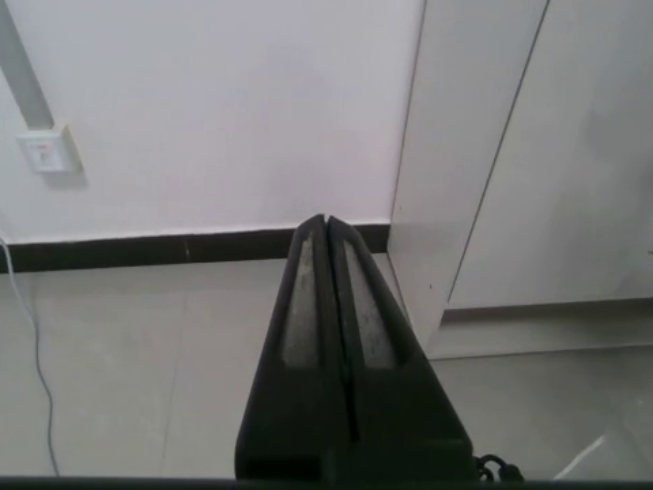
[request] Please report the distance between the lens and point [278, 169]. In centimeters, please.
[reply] 66.3 centimeters
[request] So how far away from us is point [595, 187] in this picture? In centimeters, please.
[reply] 45.7 centimeters
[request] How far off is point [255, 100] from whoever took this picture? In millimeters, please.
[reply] 590 millimeters
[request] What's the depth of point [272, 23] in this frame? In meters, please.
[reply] 0.533 meters
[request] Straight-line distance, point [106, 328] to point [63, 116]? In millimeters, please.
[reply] 313 millimeters
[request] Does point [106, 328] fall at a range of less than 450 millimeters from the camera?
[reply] no
